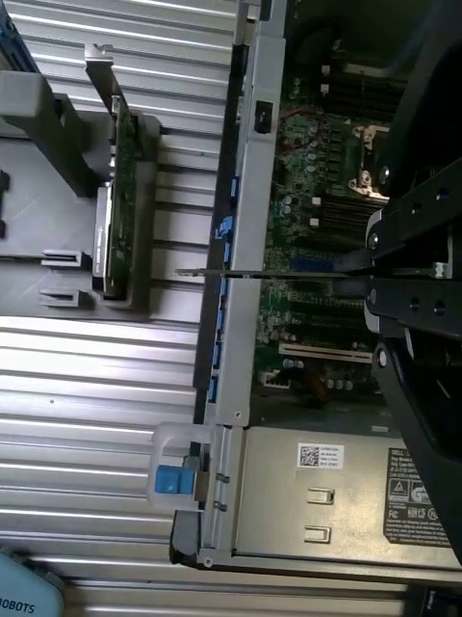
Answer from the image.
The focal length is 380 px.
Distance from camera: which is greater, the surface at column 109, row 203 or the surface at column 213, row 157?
The surface at column 213, row 157
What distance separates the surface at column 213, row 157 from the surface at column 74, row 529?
15 inches
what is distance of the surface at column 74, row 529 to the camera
14 inches
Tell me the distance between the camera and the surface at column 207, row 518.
8 inches
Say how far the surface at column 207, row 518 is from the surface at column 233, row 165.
12 inches
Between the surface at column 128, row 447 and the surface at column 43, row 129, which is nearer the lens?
The surface at column 43, row 129
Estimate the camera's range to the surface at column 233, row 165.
15 inches
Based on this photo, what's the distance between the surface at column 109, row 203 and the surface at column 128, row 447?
9 inches
